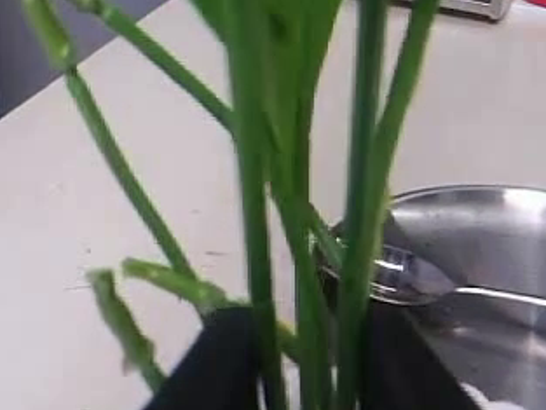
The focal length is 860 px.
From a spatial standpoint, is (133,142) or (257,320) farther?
(133,142)

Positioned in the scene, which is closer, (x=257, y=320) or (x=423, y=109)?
(x=257, y=320)

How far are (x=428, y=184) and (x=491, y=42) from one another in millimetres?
262

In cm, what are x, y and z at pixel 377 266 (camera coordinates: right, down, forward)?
(4.6, 2.7, 37.6)

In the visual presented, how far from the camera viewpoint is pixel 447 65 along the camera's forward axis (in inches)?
25.54

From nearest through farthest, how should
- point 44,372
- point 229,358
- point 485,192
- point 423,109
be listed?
point 229,358 < point 44,372 < point 485,192 < point 423,109

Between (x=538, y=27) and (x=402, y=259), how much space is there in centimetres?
43.1

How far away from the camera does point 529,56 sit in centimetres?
67.1

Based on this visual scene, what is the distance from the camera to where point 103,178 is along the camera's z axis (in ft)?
1.584

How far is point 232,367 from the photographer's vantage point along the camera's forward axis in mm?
98

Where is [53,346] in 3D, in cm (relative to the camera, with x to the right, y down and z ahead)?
(-9.0, 5.7, 36.0)

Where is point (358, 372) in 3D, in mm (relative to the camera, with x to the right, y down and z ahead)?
(11, 20, 107)

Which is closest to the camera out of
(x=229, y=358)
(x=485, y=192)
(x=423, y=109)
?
(x=229, y=358)

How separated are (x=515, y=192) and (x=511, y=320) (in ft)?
0.284

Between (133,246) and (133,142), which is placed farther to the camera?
(133,142)

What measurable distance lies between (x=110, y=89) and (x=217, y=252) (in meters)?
0.218

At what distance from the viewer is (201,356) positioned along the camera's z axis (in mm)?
101

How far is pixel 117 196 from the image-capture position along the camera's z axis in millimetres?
466

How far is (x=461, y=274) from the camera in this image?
0.387 meters

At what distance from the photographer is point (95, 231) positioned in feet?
1.432

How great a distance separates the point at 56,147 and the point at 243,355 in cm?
43.7

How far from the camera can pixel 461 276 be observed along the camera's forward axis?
0.385m
